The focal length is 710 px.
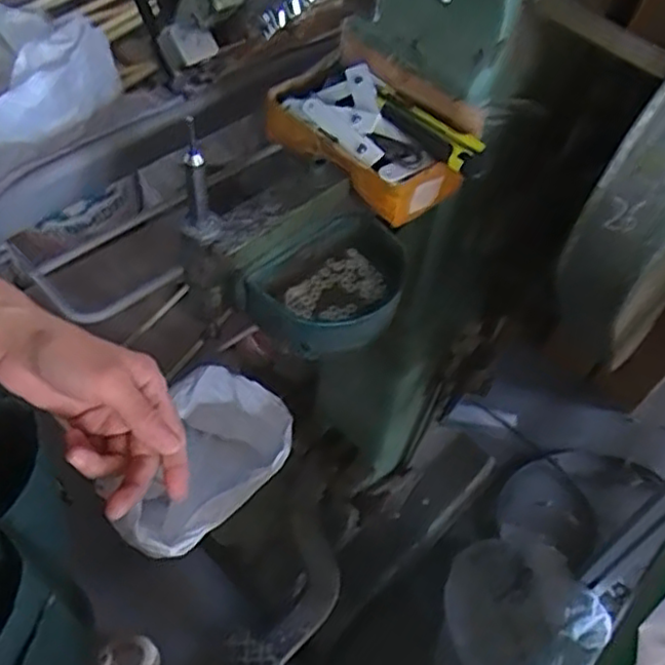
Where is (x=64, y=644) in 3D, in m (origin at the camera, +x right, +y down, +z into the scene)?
(-0.186, 0.216, 0.490)

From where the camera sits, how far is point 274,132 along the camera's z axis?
0.694m

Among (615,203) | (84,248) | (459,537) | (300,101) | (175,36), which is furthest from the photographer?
(84,248)

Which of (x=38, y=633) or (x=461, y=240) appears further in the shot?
(x=461, y=240)

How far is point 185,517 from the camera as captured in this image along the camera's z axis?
1212 millimetres

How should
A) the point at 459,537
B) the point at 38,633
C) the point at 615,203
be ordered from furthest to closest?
the point at 459,537, the point at 615,203, the point at 38,633

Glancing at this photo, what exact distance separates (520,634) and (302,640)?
39.4 centimetres

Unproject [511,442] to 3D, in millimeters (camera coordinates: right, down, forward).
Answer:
(400, 246, 1579)

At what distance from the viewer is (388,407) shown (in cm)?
108.1

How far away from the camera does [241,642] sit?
118.8 centimetres

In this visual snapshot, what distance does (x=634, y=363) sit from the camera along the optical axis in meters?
1.510

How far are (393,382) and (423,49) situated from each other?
0.528 metres

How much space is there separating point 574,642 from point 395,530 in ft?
1.159

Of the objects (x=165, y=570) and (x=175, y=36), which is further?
(x=165, y=570)

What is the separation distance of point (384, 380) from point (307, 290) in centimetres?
38.3

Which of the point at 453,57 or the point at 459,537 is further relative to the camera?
the point at 459,537

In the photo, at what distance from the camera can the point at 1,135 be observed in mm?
778

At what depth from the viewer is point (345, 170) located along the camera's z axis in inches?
26.68

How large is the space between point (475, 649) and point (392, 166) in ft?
3.229

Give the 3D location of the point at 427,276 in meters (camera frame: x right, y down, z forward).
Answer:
(0.126, -0.074, 0.938)

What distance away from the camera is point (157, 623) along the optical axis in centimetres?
126.3

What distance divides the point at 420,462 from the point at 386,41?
0.860 metres

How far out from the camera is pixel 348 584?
4.215ft
